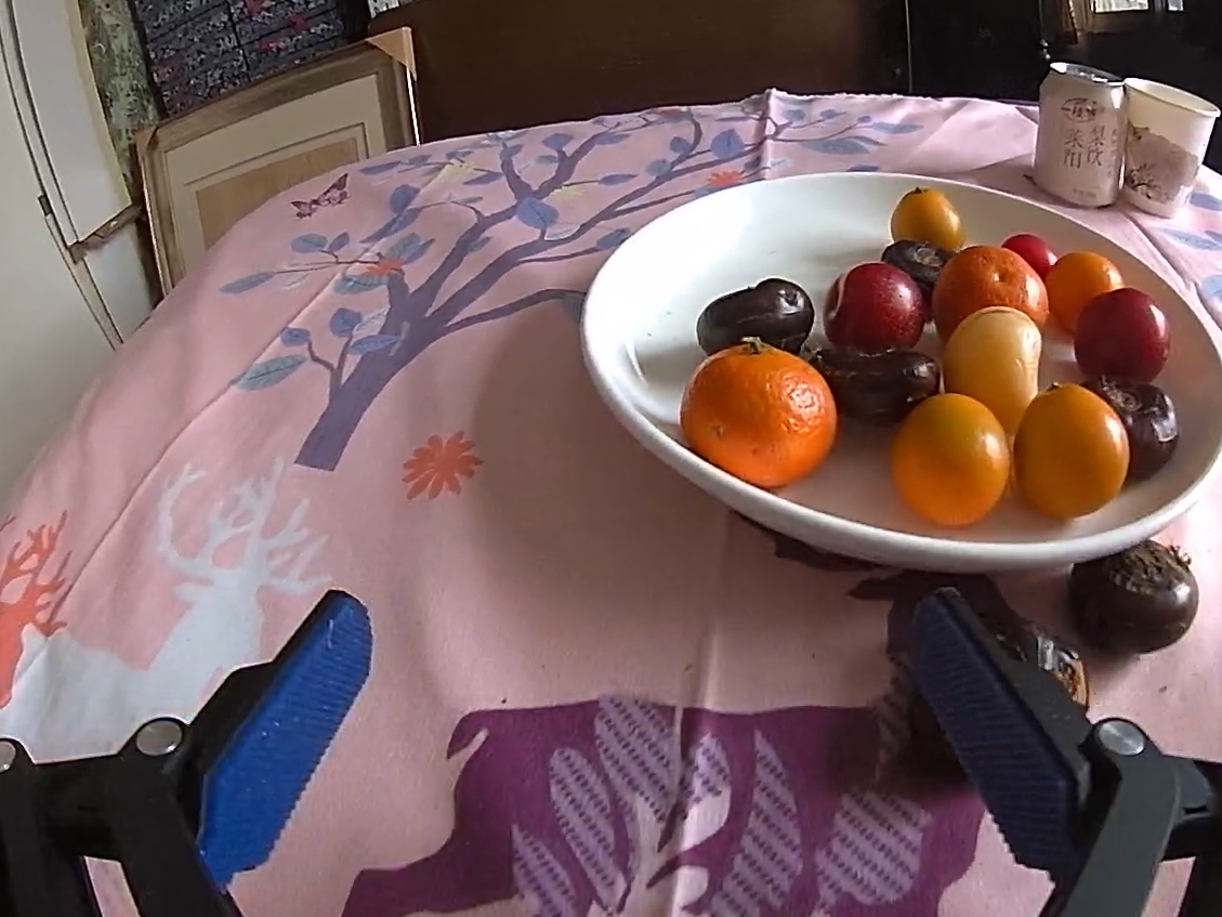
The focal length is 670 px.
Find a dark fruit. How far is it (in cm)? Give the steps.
Position in the image: (777, 314)
Edges: (699, 317), (814, 314)
Apparent size = sqrt((814 - 699)^2 + (317 - 314)^2) = 115 px
Real size: about 4.1 cm
Depth = focal length * real size / apparent size = 670 * 4.1 / 115 = 23.9 cm
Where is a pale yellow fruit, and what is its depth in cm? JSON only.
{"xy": [994, 349], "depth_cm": 18.5}
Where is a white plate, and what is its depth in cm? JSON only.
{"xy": [807, 231], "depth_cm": 32.3}
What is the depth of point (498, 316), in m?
0.314
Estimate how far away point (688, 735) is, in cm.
15.4
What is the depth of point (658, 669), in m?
0.170
